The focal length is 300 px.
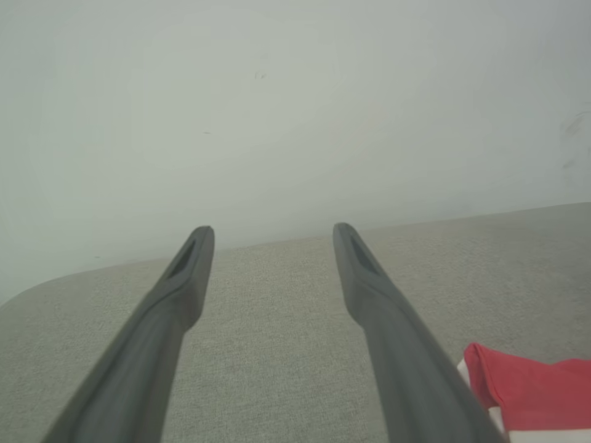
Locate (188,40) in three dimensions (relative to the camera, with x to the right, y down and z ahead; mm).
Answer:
(-179, -304, 492)

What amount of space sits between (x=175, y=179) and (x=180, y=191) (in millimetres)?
26

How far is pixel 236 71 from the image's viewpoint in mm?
525

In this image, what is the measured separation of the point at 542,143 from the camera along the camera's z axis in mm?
698

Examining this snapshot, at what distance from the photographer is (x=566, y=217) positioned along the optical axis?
49.4 cm

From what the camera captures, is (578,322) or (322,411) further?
(578,322)

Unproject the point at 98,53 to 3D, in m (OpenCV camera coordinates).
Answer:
(-0.327, -0.278, 0.477)

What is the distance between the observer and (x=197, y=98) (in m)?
0.533

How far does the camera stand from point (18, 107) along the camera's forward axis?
48.8 centimetres

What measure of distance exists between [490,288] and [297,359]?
231 mm

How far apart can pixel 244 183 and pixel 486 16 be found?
22.27 inches

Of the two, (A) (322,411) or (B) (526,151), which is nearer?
(A) (322,411)

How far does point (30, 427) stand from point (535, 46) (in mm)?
949

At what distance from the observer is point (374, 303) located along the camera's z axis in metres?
0.072

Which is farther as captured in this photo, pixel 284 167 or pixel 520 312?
pixel 284 167

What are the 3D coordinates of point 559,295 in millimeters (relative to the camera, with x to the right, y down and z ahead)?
(282, 79, 323)

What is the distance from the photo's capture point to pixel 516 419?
0.197 m

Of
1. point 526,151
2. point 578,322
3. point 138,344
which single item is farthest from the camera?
point 526,151

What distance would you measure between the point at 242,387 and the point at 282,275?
160 millimetres

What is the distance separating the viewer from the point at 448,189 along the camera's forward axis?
2.312 feet

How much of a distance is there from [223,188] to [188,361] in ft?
1.281

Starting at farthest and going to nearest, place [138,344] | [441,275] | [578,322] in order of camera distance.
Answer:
1. [441,275]
2. [578,322]
3. [138,344]

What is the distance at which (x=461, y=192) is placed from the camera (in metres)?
0.714
